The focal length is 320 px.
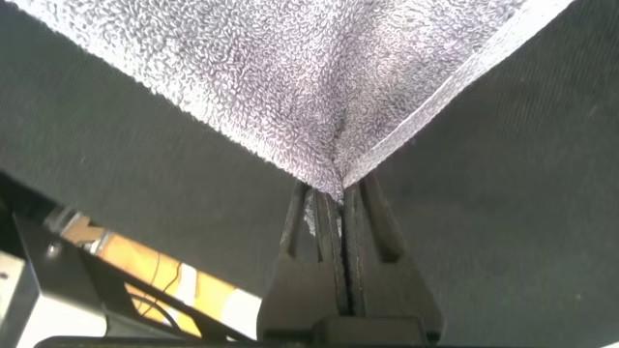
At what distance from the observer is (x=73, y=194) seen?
19.9 centimetres

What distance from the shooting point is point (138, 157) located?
0.18 m

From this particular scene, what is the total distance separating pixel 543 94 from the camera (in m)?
0.15

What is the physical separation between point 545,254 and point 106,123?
0.940ft

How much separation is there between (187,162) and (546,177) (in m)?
0.21

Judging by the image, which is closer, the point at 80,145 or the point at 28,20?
the point at 28,20

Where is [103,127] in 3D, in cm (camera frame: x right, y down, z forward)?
(-11.1, -2.8, 17.0)

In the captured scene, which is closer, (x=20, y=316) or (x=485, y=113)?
(x=485, y=113)

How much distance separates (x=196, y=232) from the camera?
0.21 metres

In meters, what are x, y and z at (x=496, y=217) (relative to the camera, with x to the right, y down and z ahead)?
(0.119, 0.025, 0.195)

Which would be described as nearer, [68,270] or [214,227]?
[214,227]

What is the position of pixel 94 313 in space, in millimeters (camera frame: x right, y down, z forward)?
(-169, 108, 247)

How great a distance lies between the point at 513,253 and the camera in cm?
21.3

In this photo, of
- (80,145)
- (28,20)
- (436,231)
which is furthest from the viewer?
(436,231)

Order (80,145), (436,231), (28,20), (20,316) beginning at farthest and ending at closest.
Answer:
(20,316) > (436,231) > (80,145) > (28,20)

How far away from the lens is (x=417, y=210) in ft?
0.64

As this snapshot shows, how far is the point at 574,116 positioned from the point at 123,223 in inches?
10.72

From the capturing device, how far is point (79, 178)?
0.628 feet

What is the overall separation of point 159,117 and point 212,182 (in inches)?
1.84

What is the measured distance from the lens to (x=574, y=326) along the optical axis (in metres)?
0.26

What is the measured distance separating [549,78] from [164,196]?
21.8cm

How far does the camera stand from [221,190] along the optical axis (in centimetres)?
19.2

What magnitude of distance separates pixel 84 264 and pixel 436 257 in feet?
0.94
